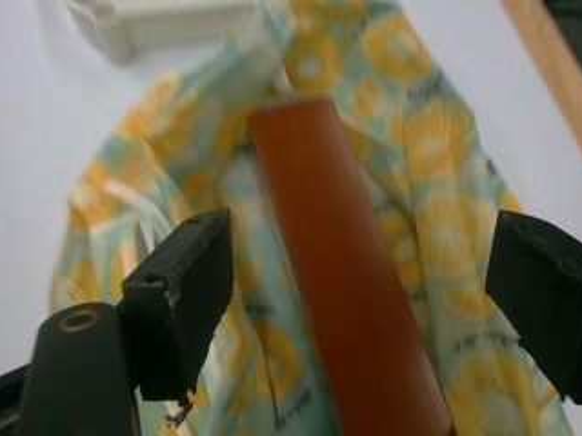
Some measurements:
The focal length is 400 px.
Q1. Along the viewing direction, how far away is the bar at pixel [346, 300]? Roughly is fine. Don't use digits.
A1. Eighteen centimetres

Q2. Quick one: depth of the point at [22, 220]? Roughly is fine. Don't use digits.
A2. Twenty-three centimetres

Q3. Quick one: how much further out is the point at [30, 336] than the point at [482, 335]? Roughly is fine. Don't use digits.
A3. Three centimetres

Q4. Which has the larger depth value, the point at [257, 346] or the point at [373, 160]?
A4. The point at [373, 160]

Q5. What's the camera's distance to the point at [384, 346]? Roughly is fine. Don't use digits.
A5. Eighteen centimetres

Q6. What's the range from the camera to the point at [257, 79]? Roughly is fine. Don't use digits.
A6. Nineteen centimetres

